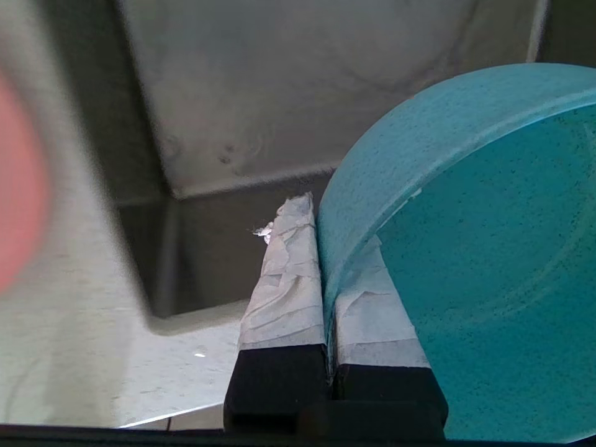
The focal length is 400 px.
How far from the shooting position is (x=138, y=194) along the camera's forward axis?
0.346 m

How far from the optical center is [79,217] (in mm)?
249

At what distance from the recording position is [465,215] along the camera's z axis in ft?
0.565

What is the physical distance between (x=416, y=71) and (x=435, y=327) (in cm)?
37.8

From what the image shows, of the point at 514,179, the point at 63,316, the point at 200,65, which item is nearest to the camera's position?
the point at 514,179

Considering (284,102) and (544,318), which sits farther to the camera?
(284,102)

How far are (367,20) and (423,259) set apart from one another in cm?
35.7

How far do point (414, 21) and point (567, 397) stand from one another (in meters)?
0.419

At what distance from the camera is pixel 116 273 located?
10.81 inches

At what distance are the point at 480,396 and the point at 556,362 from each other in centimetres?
3.4

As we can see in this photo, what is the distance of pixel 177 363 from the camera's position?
32.1 cm

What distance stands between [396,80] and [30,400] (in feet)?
1.585

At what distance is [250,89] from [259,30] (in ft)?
0.196

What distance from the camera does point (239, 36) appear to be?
1.370ft

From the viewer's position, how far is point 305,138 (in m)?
0.478

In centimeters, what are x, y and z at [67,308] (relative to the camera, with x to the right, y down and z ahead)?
(-16.3, 6.0, 27.4)

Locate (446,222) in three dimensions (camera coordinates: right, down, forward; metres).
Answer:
(0.062, 0.000, 0.174)

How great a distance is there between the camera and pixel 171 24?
397 mm

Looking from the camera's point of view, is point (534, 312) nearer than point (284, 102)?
Yes

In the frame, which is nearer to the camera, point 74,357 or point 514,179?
point 514,179

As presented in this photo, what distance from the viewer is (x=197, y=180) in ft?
1.543

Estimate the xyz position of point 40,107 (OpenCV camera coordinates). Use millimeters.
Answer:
(-142, -64, 214)

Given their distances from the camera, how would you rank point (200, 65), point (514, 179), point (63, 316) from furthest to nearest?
point (200, 65) → point (63, 316) → point (514, 179)
